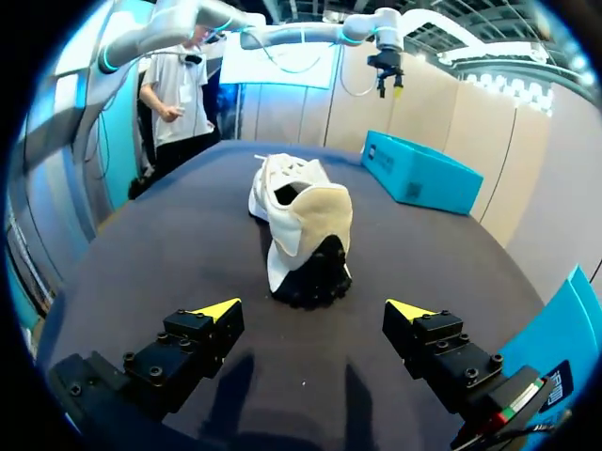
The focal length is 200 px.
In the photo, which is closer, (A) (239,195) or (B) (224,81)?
(A) (239,195)

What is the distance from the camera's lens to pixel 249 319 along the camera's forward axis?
17.3cm

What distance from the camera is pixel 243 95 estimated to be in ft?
5.279

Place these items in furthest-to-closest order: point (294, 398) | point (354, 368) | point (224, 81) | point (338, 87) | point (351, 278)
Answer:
point (338, 87) → point (224, 81) → point (351, 278) → point (354, 368) → point (294, 398)

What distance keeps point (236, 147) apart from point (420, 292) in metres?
0.818

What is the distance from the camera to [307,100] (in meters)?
1.672

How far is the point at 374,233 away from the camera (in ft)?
1.098

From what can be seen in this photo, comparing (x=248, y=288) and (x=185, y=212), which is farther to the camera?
(x=185, y=212)

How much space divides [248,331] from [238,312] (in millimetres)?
74

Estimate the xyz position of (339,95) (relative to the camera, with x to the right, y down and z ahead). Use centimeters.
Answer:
(24.9, -136.3, 163.9)

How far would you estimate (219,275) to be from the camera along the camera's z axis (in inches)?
8.32

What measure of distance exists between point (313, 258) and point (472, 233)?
0.489 metres

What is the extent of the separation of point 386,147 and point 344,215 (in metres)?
0.474

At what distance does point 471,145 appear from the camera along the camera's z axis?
1527mm

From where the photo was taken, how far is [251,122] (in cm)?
178.8

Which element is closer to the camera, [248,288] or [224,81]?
[248,288]

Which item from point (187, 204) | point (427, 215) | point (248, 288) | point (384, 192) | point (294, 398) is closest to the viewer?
point (294, 398)

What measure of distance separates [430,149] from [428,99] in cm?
162.4

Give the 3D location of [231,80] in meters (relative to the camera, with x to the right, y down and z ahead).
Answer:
(-0.774, -1.419, 1.340)

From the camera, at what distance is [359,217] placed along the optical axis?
37.3 centimetres

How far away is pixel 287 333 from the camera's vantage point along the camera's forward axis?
169 millimetres

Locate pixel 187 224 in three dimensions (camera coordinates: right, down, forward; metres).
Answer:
(-0.209, -0.012, 0.280)

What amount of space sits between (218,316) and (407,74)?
94.95 inches
